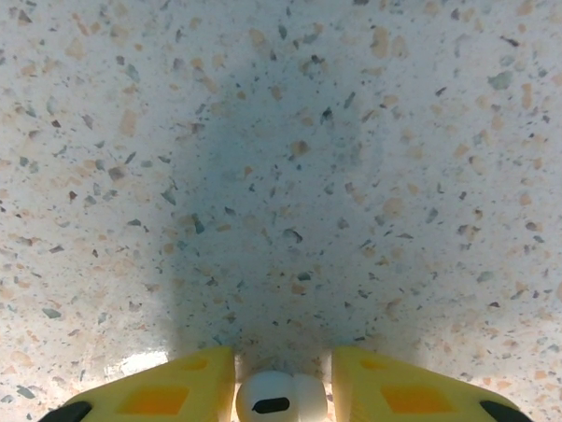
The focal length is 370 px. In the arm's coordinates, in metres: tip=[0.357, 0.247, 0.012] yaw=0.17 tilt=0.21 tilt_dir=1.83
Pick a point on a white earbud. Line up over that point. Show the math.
White earbud: at (276, 403)
Going straight down, the gripper lands at: (282, 363)
Offset right in the picture ≈ -0.002 m
Offset up in the picture ≈ -0.005 m
Picture right, in the arm's axes = (cos(yaw), sin(yaw)) = (cos(0.17), sin(0.17)) = (0.986, 0.169)
Picture up, in the arm's axes = (-sin(yaw), cos(yaw)) = (-0.169, 0.986)
Move = offset right × picture right + offset up × picture up = -0.002 × (0.986, 0.169) + (-0.005) × (-0.169, 0.986) = (-0.001, -0.005) m
Goal = tip + move = (0.357, 0.247) + (-0.001, -0.005) = (0.356, 0.242) m
Distance to move = √((-0.001)² + (-0.005)²) = 0.005 m
Lined up before moving (within 0.02 m)? 0.005 < 0.02, so yes
